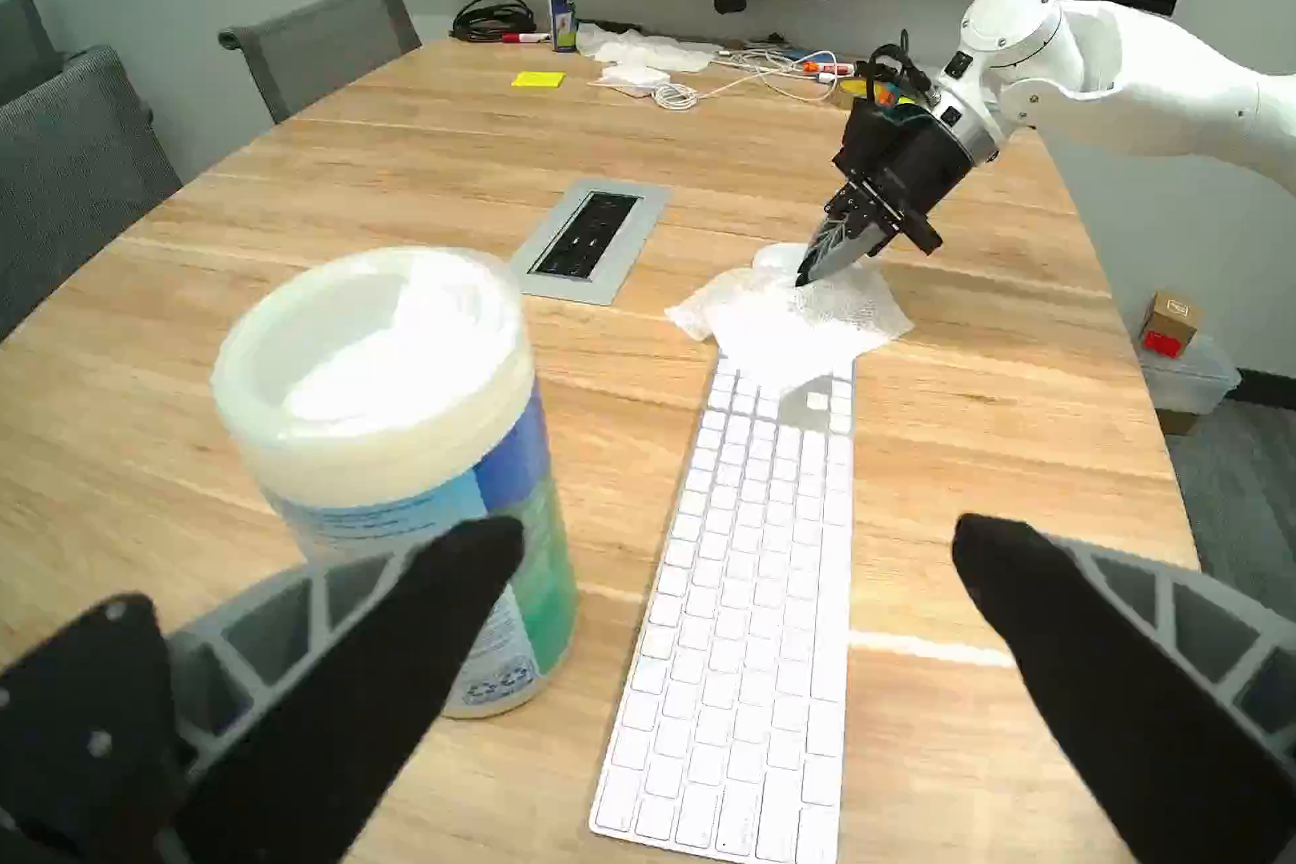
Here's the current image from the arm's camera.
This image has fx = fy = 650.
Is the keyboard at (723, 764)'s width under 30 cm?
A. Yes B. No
A.
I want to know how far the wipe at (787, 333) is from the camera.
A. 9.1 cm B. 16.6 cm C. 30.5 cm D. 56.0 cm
D.
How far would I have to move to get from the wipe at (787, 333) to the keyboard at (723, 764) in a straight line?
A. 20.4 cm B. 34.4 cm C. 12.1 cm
B.
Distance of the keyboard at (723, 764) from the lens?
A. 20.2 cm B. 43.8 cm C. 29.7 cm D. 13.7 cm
C.
